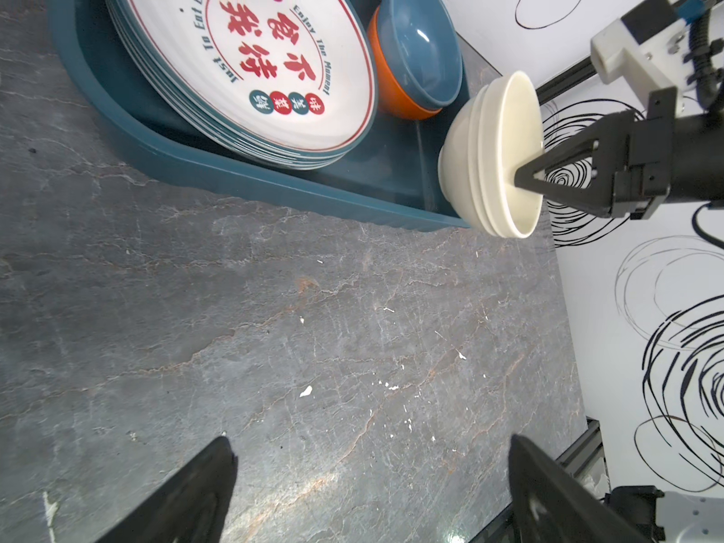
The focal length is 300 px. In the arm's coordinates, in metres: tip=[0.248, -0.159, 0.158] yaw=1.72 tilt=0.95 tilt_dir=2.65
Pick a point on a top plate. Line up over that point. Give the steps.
Top plate: at (274, 64)
Where the gripper would land: (224, 402)
Offset right in the picture ~ 0.002 m
Offset up in the picture ~ 0.243 m
Picture right, in the arm's axes = (cos(yaw), sin(yaw)) = (cos(1.72), sin(1.72)) = (-0.149, 0.989)
Picture up, in the arm's axes = (-sin(yaw), cos(yaw)) = (-0.989, -0.149)
Move = offset right * picture right + offset up * picture up = 0.002 * (-0.149, 0.989) + 0.243 * (-0.989, -0.149) = (-0.241, -0.034) m
Target = tip + move = (0.248, -0.159) + (-0.241, -0.034) = (0.007, -0.193) m
Length of the move = sqrt((-0.241)**2 + (-0.034)**2) = 0.243 m
Already lined up (within 0.02 m)? 0.243 >= 0.02, so no
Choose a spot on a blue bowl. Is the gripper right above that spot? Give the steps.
Blue bowl: at (413, 25)
Where the gripper would land: (224, 402)
Offset right in the picture ~ 0.135 m
Offset up in the picture ~ 0.356 m
Picture right, in the arm's axes = (cos(yaw), sin(yaw)) = (cos(1.72), sin(1.72)) = (-0.149, 0.989)
Picture up, in the arm's axes = (-sin(yaw), cos(yaw)) = (-0.989, -0.149)
Move = offset right * picture right + offset up * picture up = 0.135 * (-0.149, 0.989) + 0.356 * (-0.989, -0.149) = (-0.372, 0.080) m
Target = tip + move = (0.248, -0.159) + (-0.372, 0.080) = (-0.124, -0.079) m
Length of the move = sqrt((-0.372)**2 + 0.080**2) = 0.381 m
Lined up (within 0.02 m)? 0.381 >= 0.02, so no
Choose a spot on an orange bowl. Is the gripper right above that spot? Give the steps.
Orange bowl: at (395, 100)
Where the gripper would land: (224, 402)
Offset right in the picture ~ 0.122 m
Offset up in the picture ~ 0.268 m
Picture right, in the arm's axes = (cos(yaw), sin(yaw)) = (cos(1.72), sin(1.72)) = (-0.149, 0.989)
Picture up, in the arm's axes = (-sin(yaw), cos(yaw)) = (-0.989, -0.149)
Move = offset right * picture right + offset up * picture up = 0.122 * (-0.149, 0.989) + 0.268 * (-0.989, -0.149) = (-0.283, 0.081) m
Target = tip + move = (0.248, -0.159) + (-0.283, 0.081) = (-0.035, -0.078) m
Length of the move = sqrt((-0.283)**2 + 0.081**2) = 0.294 m
Lined up (within 0.02 m)? 0.294 >= 0.02, so no
